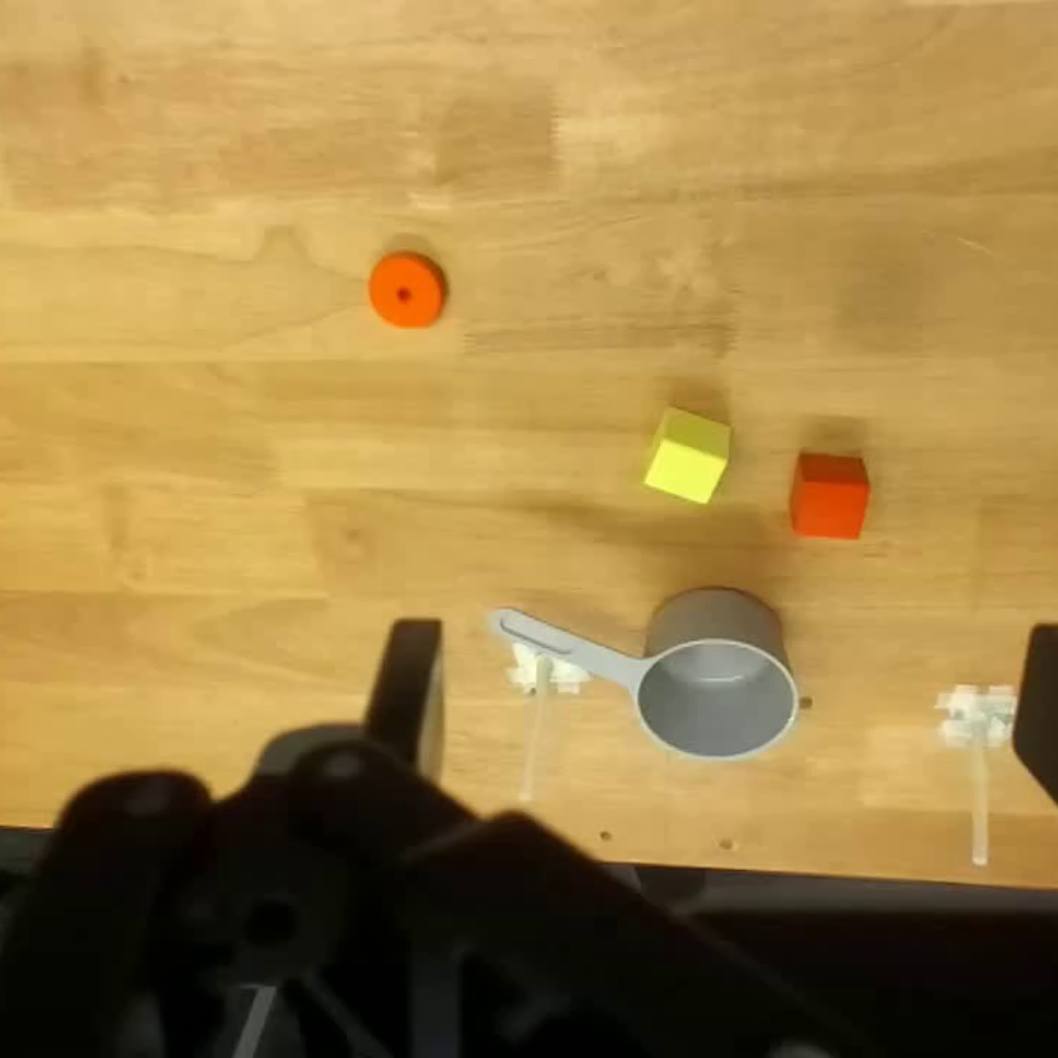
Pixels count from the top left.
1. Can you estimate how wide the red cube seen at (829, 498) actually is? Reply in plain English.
The red cube seen at (829, 498): about 37 mm.
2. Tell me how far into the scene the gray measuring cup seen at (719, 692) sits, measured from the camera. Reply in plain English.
Its depth is about 623 mm.
